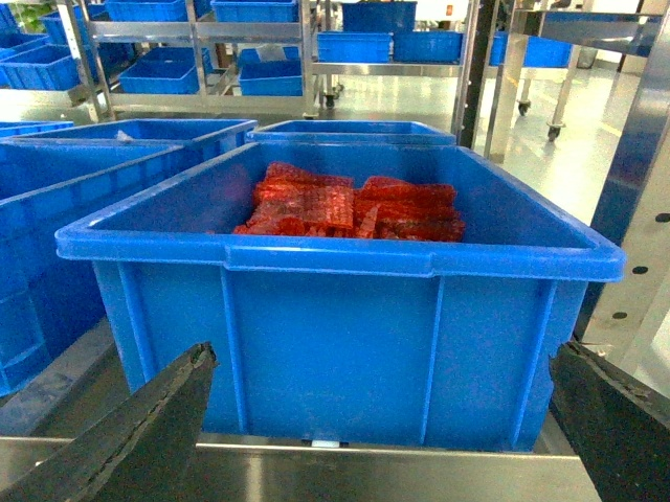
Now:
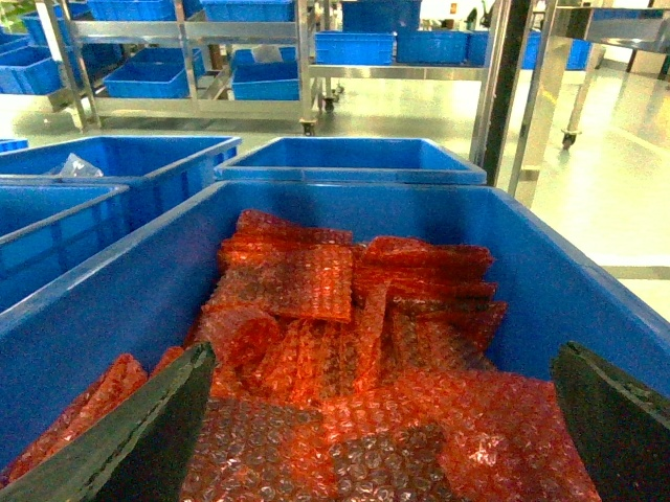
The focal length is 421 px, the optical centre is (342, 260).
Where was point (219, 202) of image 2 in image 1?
[253, 154]
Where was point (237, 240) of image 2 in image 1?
[267, 182]
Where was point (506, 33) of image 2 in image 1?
[476, 30]
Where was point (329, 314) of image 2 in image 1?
[337, 222]
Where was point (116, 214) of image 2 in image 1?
[175, 166]
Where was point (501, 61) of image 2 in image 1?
[473, 53]
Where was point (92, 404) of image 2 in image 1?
hidden
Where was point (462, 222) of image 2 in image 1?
[437, 173]
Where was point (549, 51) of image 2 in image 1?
[510, 45]
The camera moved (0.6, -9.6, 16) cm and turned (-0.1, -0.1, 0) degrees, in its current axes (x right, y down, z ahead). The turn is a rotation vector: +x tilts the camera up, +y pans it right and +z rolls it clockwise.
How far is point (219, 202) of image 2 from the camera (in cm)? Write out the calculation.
In image 1: (253, 154)
Lens distortion: small
With the camera's turn undone = (253, 154) rotated by (0.1, 0.1, 0) degrees = (254, 153)
Disparity in y = 153 − 202 = -49 px
Pixels from centre = 153 − 260 = -107 px
Depth = (focal length × move down − pixels from centre × move ahead) / disparity = (421 × (-9.6) − (-107) × 16) / (-49) = (-4041.6 − (-1712)) / (-49) = -2329.6 / (-49) = 47.5 cm
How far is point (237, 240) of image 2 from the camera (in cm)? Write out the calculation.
In image 1: (267, 182)
Lens distortion: small
With the camera's turn undone = (267, 182) rotated by (0.1, 0.1, 0) degrees = (268, 181)
Disparity in y = 181 − 240 = -59 px
Pixels from centre = 181 − 260 = -79 px
Depth = (focal length × move down − pixels from centre × move ahead) / disparity = (421 × (-9.6) − (-79) × 16) / (-59) = (-4041.6 − (-1264)) / (-59) = -2777.6 / (-59) = 47.1 cm
